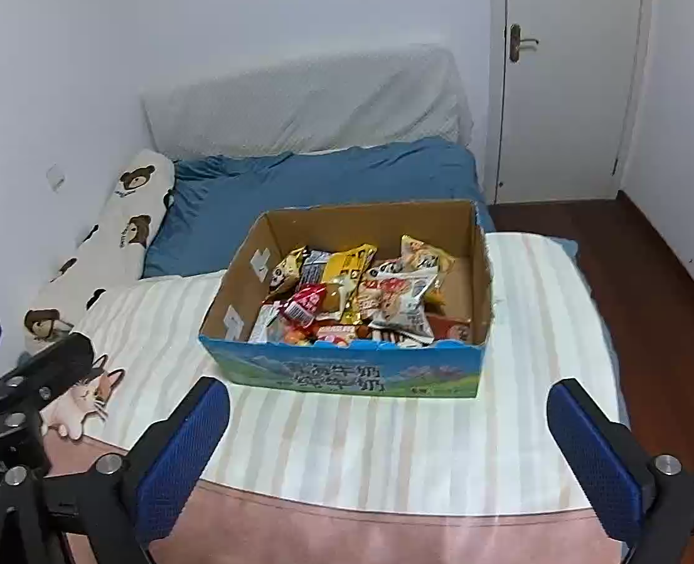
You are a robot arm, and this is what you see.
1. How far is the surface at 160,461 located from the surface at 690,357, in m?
1.836 m
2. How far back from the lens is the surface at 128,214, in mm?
1397 mm
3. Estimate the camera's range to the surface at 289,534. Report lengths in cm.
36.3 cm
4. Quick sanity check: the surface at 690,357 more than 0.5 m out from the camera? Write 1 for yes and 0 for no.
1
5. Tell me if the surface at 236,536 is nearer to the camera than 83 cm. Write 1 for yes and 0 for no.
1
